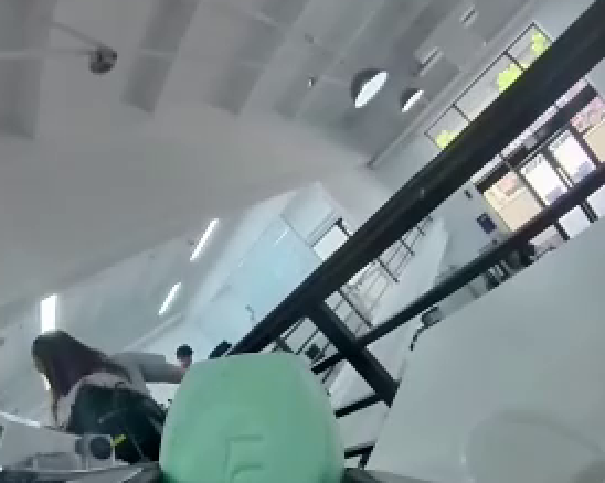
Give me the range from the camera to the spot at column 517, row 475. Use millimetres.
224 mm
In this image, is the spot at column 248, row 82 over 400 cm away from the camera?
yes
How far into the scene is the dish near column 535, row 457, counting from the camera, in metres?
0.226 m
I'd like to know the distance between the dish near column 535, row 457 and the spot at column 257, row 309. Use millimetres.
6581 mm
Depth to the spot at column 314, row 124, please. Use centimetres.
679.5 cm
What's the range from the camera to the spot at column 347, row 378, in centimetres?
310.5 cm
